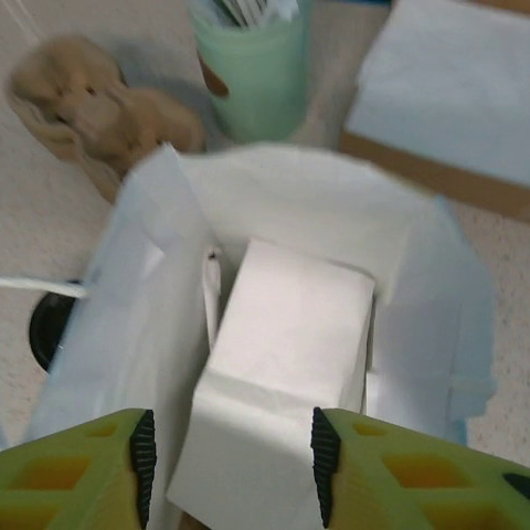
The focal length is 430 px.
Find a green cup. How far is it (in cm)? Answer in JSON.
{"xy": [255, 69], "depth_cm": 37.2}
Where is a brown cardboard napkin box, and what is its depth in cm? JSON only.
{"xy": [516, 201], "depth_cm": 38.8}
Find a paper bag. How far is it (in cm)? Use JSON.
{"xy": [135, 341], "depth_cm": 22.0}
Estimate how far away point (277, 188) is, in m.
0.197
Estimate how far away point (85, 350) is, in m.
0.177
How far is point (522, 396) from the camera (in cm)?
36.7
